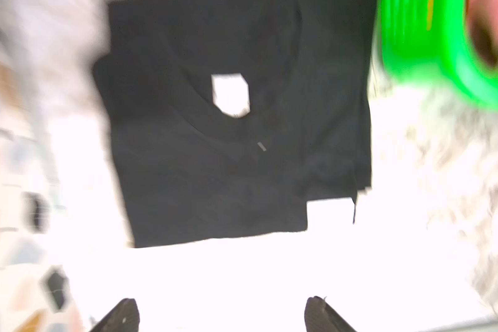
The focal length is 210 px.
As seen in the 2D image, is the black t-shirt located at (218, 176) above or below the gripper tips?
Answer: above
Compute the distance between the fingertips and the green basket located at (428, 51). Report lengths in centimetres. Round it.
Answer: 22
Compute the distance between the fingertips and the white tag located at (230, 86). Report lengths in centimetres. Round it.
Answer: 19
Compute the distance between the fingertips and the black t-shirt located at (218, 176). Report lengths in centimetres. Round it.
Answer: 16
